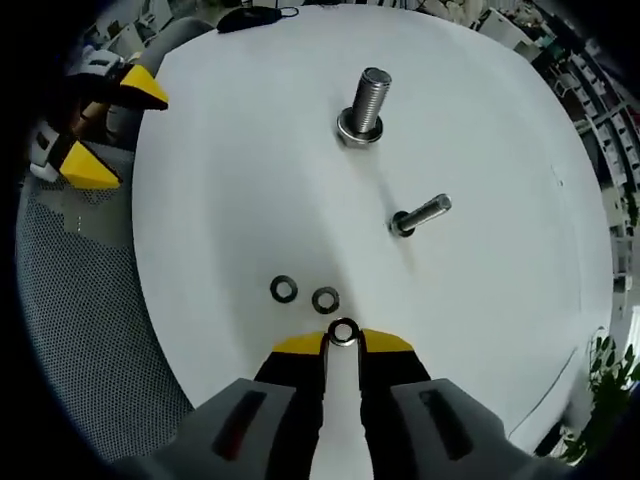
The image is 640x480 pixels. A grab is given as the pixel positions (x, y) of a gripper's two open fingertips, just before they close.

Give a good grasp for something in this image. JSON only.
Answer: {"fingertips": [[405, 195], [430, 239]]}

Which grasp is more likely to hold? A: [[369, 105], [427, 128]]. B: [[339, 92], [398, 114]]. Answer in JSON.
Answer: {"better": "B", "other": "finger_hits_object"}

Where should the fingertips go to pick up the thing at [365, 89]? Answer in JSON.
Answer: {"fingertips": [[338, 108], [393, 109]]}

